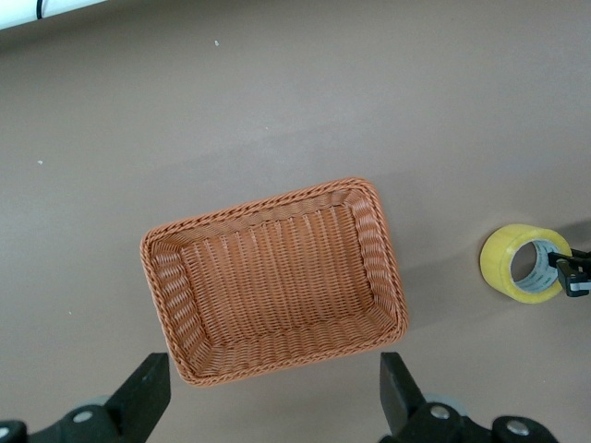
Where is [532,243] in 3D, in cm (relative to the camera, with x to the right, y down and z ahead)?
(36.5, 2.8, 55.4)

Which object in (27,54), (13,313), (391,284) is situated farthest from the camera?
(13,313)

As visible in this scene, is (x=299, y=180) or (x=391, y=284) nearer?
(x=391, y=284)

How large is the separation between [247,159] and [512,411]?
23.11 inches

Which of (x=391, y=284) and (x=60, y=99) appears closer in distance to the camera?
(x=391, y=284)

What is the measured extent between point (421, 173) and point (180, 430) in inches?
22.64

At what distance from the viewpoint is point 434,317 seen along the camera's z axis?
567 millimetres

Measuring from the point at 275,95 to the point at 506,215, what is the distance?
0.398 metres

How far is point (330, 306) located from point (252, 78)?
14.50 inches

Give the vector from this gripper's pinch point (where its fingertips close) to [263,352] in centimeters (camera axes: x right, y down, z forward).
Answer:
(-4.2, 13.0, 37.8)

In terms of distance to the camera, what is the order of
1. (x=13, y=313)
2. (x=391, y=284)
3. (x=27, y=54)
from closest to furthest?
(x=391, y=284)
(x=27, y=54)
(x=13, y=313)

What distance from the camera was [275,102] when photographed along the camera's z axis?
1.761 feet

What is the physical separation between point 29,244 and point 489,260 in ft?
2.351

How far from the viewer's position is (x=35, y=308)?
579 millimetres

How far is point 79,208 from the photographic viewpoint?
1.838 ft

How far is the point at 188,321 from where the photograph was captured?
1.796ft

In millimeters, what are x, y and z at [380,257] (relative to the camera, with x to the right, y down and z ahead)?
(118, 46, 510)

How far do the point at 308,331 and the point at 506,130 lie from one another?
0.428 m

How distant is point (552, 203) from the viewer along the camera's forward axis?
1.789 feet

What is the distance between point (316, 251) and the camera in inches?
21.80

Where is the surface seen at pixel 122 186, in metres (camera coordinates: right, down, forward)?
(-0.274, -0.060, 0.555)

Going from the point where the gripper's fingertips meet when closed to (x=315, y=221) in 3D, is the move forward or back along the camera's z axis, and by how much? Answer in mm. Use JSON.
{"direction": "forward", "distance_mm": 385}

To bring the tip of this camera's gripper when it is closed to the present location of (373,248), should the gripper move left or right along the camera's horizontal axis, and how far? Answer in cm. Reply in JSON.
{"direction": "right", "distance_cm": 12.0}

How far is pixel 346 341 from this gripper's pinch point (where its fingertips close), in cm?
38.2

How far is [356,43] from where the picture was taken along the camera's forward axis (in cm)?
52.5

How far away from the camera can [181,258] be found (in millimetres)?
556
